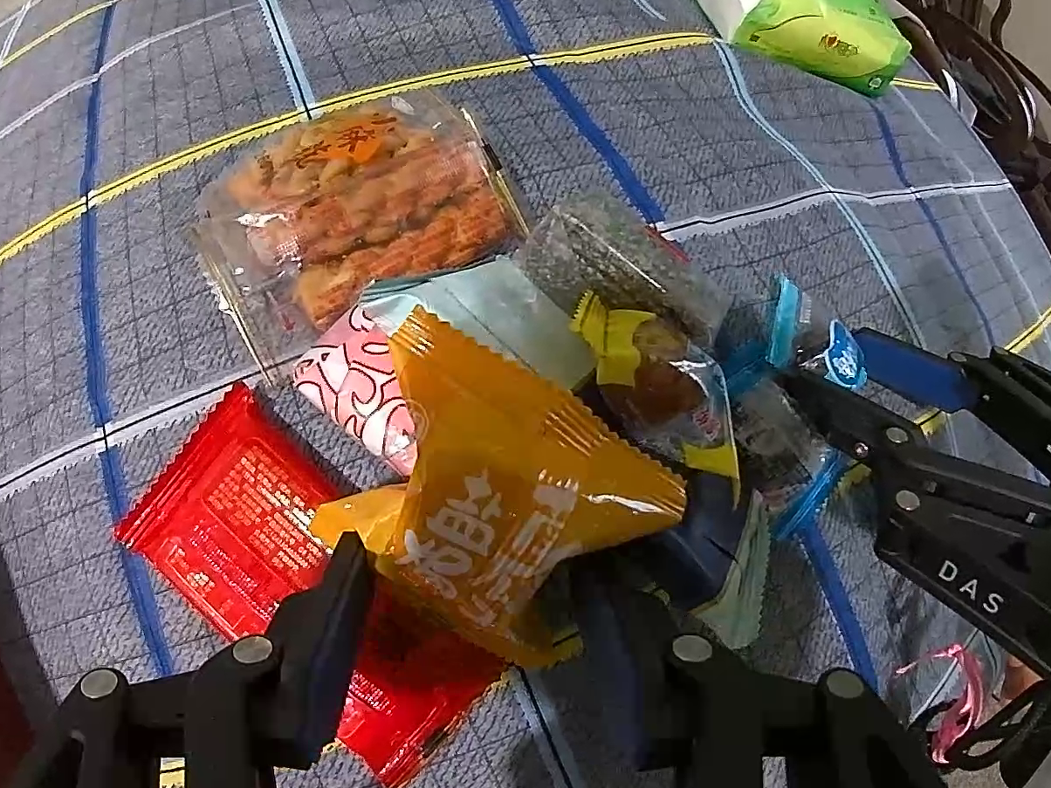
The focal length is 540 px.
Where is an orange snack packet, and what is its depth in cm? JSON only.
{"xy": [521, 480], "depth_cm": 9.4}
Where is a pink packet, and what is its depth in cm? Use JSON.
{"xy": [346, 378], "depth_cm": 13.8}
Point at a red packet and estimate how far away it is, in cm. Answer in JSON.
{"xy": [221, 524], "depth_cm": 13.5}
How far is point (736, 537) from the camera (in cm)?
12.2
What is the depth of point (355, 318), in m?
0.143
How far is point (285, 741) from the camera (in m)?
0.062
